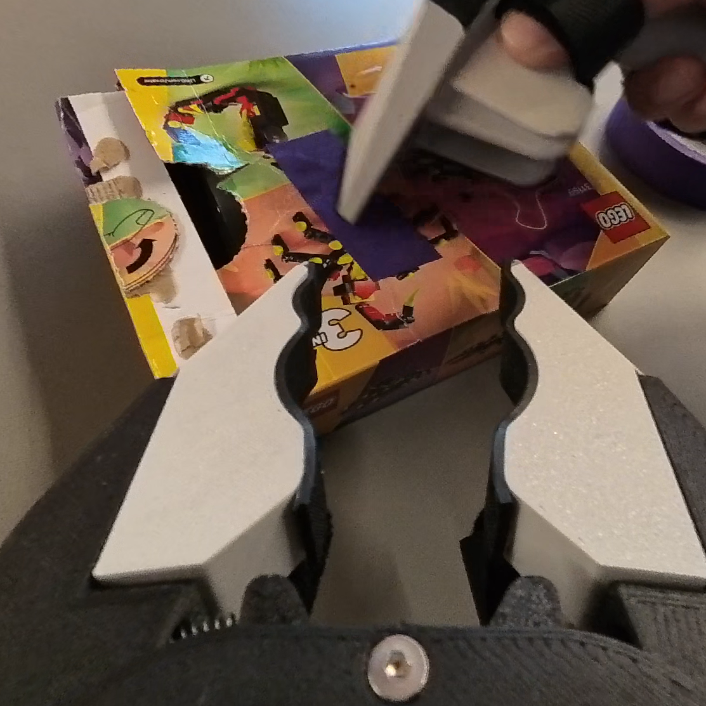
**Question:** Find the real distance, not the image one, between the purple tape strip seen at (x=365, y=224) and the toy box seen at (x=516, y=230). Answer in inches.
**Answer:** 2.1

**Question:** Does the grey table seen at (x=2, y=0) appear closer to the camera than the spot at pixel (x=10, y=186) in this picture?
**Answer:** no

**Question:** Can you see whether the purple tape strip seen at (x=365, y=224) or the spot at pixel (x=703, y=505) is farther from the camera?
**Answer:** purple tape strip seen at (x=365, y=224)

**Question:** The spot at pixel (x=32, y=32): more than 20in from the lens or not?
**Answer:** no

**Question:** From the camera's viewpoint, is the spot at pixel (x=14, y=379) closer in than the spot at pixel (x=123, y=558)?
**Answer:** no

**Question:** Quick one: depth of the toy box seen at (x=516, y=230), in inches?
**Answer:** 6.6

